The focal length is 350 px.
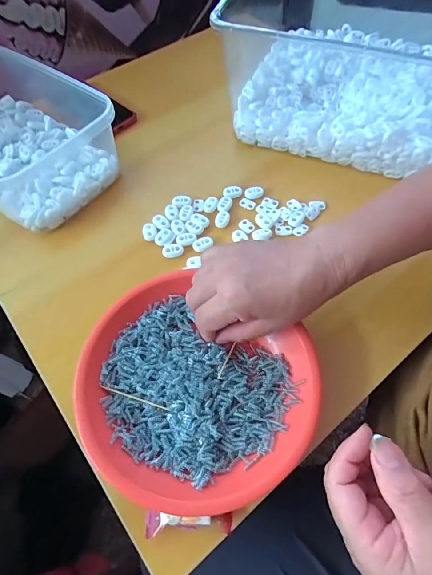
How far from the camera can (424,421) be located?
0.935 ft

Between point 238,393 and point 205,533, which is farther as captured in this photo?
point 238,393

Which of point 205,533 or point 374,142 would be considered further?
point 374,142

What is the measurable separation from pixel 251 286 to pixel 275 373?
9.2cm

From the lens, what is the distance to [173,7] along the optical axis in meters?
0.904

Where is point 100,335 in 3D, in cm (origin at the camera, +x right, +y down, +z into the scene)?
(-10.2, 4.2, 30.6)

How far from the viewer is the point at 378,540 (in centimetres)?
19.6

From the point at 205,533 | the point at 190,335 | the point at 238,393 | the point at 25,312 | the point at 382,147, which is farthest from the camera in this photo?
the point at 382,147

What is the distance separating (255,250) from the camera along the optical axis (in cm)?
27.4

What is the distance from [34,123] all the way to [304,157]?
0.355m

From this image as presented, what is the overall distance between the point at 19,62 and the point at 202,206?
11.81 inches

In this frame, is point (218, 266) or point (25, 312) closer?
point (218, 266)

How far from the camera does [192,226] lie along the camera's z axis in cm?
38.5

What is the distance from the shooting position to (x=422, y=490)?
198 mm

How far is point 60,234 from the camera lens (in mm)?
410

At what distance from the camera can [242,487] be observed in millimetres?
246

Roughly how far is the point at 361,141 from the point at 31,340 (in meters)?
0.402

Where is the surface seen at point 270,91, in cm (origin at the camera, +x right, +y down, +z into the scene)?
(7.2, -26.3, 46.4)

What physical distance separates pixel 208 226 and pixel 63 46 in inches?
27.39

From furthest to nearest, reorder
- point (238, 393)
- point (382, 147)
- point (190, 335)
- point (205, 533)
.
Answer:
point (382, 147)
point (190, 335)
point (238, 393)
point (205, 533)

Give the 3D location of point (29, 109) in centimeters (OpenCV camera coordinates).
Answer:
(-25.2, -24.1, 47.0)

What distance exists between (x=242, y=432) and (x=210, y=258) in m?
0.144

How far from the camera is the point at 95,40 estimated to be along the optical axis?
2.682 feet
